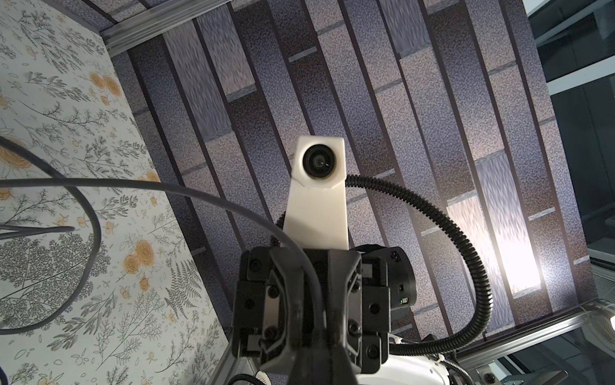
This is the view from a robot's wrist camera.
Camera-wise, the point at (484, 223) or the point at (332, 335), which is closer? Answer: the point at (332, 335)
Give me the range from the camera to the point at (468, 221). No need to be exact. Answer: about 674 mm
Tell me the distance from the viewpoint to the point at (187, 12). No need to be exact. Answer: about 671 mm
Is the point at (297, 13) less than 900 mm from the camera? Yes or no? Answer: yes
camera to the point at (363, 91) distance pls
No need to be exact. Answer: about 670 mm
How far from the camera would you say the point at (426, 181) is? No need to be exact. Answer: about 673 mm
